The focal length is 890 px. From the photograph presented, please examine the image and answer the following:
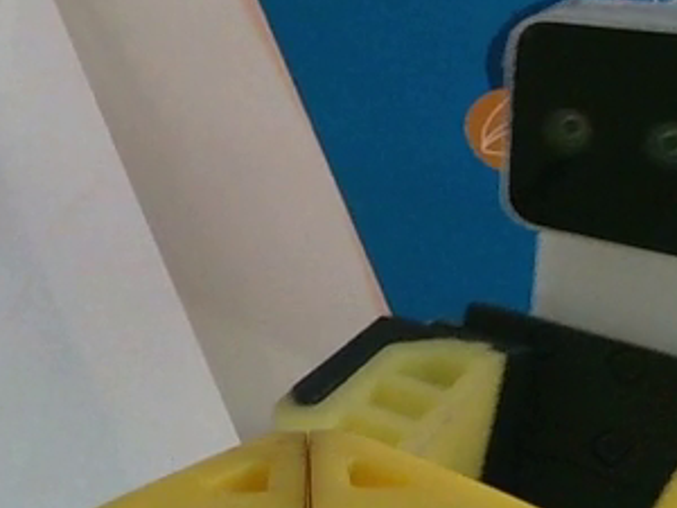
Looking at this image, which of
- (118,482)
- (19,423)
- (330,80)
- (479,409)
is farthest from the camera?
(330,80)

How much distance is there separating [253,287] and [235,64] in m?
0.17

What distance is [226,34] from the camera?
0.66 m

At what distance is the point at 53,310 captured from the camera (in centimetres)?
44.6

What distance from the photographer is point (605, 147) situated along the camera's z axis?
16.1 cm

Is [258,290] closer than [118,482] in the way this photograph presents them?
No

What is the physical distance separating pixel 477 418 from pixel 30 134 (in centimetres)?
40.3

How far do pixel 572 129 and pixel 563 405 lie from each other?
51 mm

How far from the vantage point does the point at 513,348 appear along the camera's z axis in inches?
6.67

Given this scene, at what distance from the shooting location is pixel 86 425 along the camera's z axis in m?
0.44

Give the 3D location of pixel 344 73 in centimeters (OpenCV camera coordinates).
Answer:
(0.4, -13.7, 66.2)

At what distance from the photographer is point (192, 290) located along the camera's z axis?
27.51 inches

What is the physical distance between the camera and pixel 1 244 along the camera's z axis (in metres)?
0.42

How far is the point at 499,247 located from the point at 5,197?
14.61 inches

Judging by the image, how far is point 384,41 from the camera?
25.78 inches

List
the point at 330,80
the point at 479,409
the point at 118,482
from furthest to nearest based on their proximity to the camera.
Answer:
the point at 330,80 → the point at 118,482 → the point at 479,409

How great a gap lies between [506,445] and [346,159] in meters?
0.52

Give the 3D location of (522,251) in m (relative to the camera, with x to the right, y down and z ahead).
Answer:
(0.136, -0.003, 0.672)

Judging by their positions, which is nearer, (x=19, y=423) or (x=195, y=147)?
(x=19, y=423)

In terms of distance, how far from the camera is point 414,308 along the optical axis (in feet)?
2.25

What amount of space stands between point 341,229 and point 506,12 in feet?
0.67

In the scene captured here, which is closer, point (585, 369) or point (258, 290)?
point (585, 369)

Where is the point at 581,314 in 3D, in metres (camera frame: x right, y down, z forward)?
(0.047, 0.011, 0.178)
